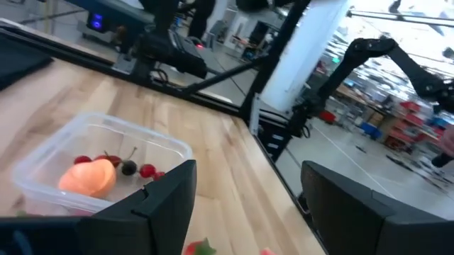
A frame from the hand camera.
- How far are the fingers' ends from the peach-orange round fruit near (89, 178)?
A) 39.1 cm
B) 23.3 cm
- B)
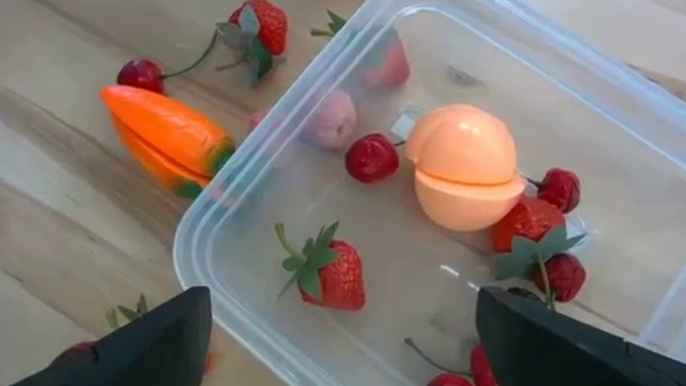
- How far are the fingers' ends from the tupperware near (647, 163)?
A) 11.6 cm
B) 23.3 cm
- B)
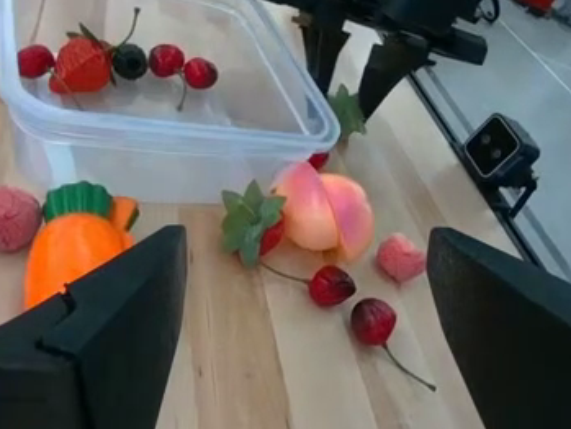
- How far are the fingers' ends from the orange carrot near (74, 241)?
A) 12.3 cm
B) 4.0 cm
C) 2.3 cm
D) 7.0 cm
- A)
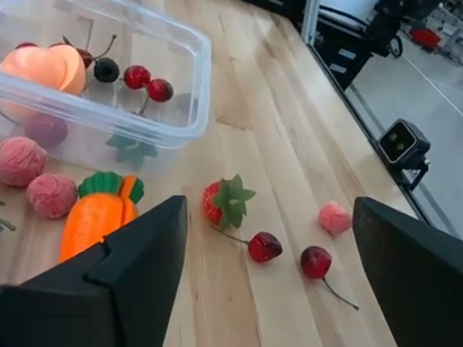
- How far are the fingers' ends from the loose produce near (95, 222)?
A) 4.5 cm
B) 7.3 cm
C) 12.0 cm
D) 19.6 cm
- C)
